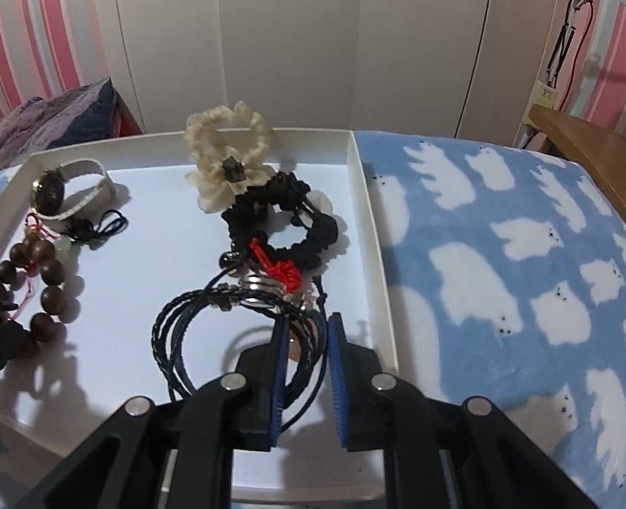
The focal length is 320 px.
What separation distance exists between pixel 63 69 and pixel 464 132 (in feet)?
6.648

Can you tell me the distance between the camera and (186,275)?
0.615 feet

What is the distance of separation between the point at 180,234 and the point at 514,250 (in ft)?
0.815

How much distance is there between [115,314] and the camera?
16.7cm

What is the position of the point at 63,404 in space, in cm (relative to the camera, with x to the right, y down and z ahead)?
(-14.7, 9.2, 12.7)

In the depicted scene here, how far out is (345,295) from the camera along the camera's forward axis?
0.186 metres

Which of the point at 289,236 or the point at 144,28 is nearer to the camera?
the point at 289,236

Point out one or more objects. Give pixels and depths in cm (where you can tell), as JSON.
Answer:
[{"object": "wooden shelf", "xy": [612, 159]}, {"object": "white wardrobe", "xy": [331, 16], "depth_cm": 70.6}, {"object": "blue blanket", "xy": [510, 262], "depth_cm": 20.1}]

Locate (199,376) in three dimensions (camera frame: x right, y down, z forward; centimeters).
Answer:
(-6.0, 6.6, 15.1)

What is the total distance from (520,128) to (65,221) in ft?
4.566

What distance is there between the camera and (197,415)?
0.063 meters

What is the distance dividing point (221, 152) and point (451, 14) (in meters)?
0.928

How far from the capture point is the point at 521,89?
853 millimetres

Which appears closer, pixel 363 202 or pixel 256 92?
pixel 363 202

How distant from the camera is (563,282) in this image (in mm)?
190

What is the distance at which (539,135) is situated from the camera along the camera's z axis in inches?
30.88

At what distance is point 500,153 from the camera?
289 mm

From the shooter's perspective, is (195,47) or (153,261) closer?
(153,261)
